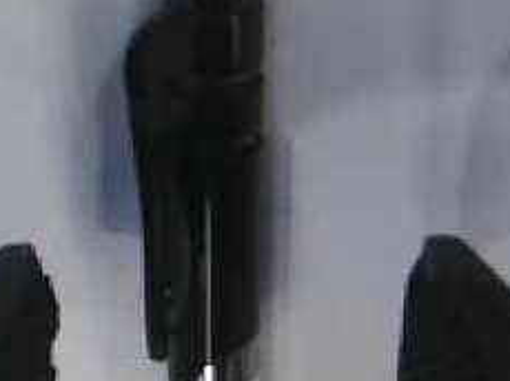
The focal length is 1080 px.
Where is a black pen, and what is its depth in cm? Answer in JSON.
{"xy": [196, 54], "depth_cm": 12.0}
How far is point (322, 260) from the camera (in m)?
0.137
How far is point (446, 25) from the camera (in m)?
0.126
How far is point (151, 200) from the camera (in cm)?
12.8
